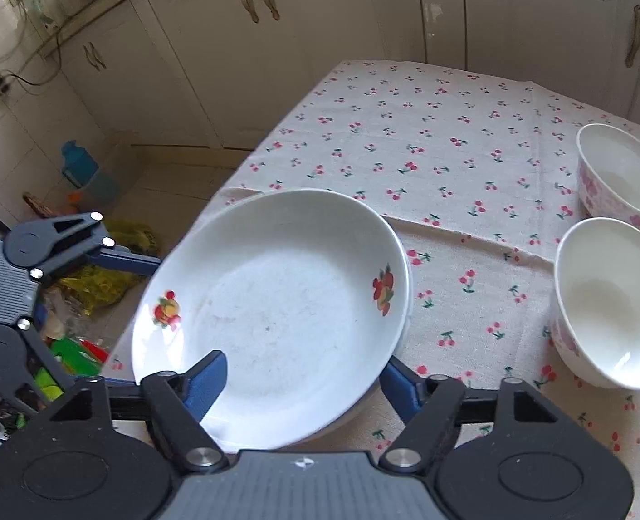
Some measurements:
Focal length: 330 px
**Where along the depth axis is the point at (109, 426), counting from the camera?
A) 0.008 m
B) 0.015 m
C) 0.029 m
D) 0.057 m**
D)

**What depth would a depth sensor at the camera report for the point at (427, 232)?
A) 0.915 m
B) 0.254 m
C) 0.482 m**
B)

**Has the point at (403, 286) got more than 0.07 m of space between it and the camera?
A) Yes
B) No**
A)

**The point at (104, 37) is how far from the camera?
A) 0.850 m
B) 0.518 m**
A)

**quick check: the point at (501, 311) or the point at (398, 175) closer to cam?
A) the point at (501, 311)
B) the point at (398, 175)**
A)

